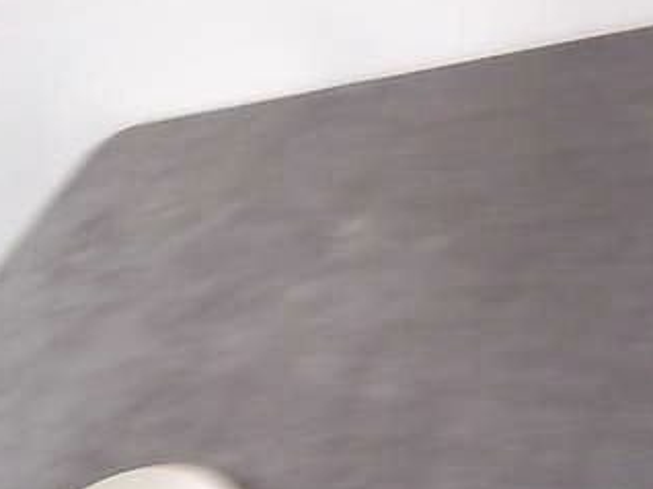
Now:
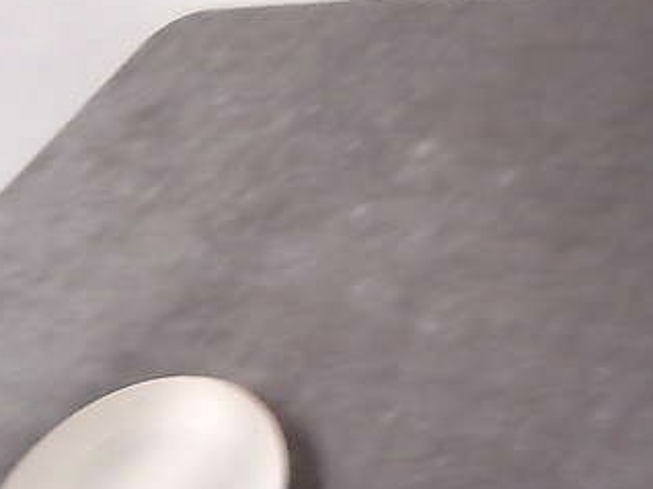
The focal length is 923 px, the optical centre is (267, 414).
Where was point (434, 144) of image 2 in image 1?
[363, 221]
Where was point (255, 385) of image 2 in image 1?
[222, 466]
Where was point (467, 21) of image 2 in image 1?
[381, 105]
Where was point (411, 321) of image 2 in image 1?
[362, 388]
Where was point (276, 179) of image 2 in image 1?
[219, 270]
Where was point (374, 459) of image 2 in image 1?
out of view
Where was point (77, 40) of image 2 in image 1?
[17, 162]
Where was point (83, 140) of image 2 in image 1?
[31, 255]
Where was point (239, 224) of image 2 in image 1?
[189, 317]
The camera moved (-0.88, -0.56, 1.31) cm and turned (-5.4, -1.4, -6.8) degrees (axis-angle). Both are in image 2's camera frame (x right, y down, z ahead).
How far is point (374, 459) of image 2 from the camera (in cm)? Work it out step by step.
Same point in image 1: out of view, so can't triangulate
Estimated depth ≈ 50.5 cm
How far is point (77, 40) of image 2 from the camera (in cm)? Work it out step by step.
Same point in image 1: (17, 162)
Lens distortion: small
With the camera's turn undone = (17, 162) rotated by (5.4, 1.4, 6.8) degrees = (71, 40)
Disparity in x = 71 - 77 = -6 px, too small to triangulate
Estimated depth ≈ 110.6 cm
